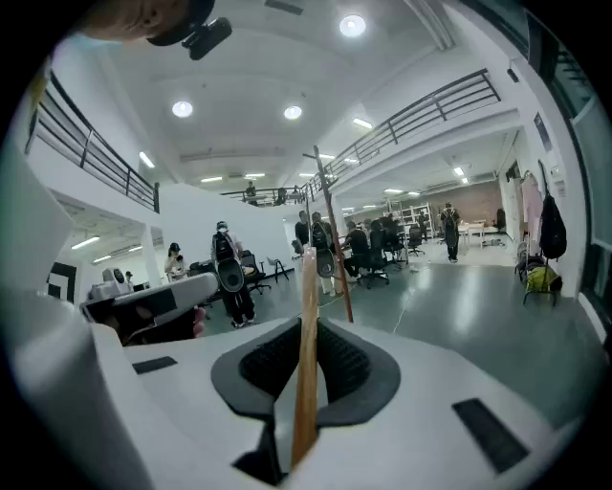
Can you tell how far point [203, 263] is from the camera?
[a] 305 centimetres
[b] 103 centimetres
[c] 177 centimetres
=> a
Quick one: depth of point [368, 254]?
[a] 125 centimetres
[b] 264 centimetres
=> b
depth from camera for point [357, 155]
[a] 418 centimetres
[b] 695 centimetres
[c] 1157 centimetres
[d] 251 centimetres
=> a
Please report the distance between the lens and point [295, 305].
[a] 268 centimetres
[b] 130 centimetres
=> a
Of point [384, 318] and point [198, 133], which one is farther from the camera?
[a] point [198, 133]
[b] point [384, 318]
=> a
